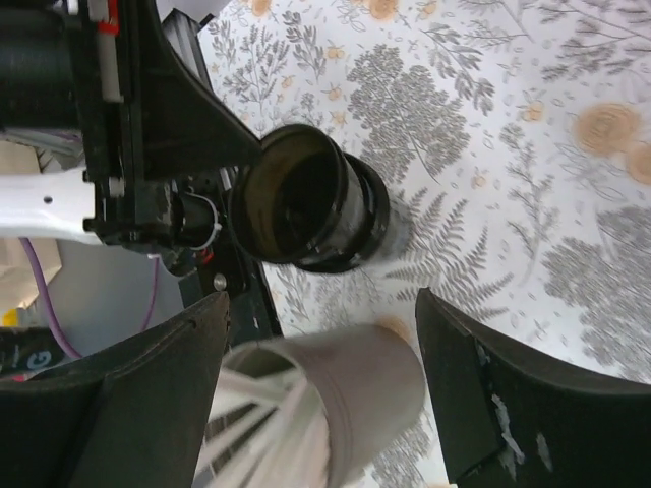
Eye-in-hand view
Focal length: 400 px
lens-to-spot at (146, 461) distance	81 millimeters
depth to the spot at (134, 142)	203 millimeters
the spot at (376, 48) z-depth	398 millimeters
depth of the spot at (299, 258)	245 millimeters
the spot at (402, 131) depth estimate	376 millimeters
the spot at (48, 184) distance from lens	350 millimeters
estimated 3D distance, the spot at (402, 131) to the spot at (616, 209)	185 millimeters
